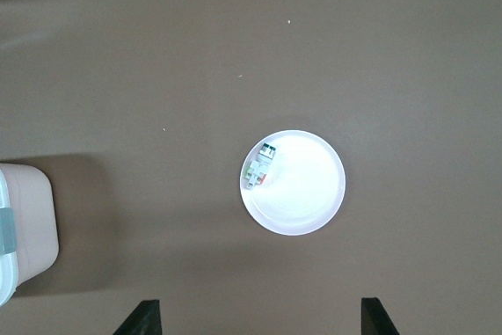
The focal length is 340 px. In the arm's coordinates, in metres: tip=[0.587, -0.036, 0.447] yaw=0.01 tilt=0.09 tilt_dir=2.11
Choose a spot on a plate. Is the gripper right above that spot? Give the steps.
Plate: at (300, 197)
Going straight down, the gripper lands at: (286, 205)
Error right in the picture ≈ 0.025 m
Error up in the picture ≈ 0.015 m
Picture right, in the arm's axes = (cos(yaw), sin(yaw)) = (cos(0.01), sin(0.01)) = (1.000, 0.010)
Picture up, in the arm's axes = (-sin(yaw), cos(yaw)) = (-0.010, 1.000)
Move = error right × picture right + error up × picture up = 0.025 × (1.000, 0.010) + 0.015 × (-0.010, 1.000) = (0.025, 0.015) m
New position = tip + move = (0.587, -0.036) + (0.025, 0.015) = (0.612, -0.021) m
Distance to move = √(0.025² + 0.015²) = 0.029 m
Lined up (within 0.02 m)? 0.029 ≥ 0.02, so no
